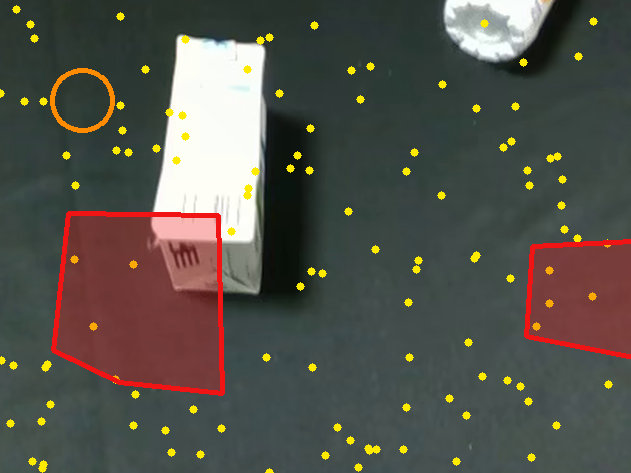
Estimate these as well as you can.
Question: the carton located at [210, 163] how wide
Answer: 43mm

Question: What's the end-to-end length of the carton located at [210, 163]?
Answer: 117mm

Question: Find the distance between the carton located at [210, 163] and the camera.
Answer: 406mm

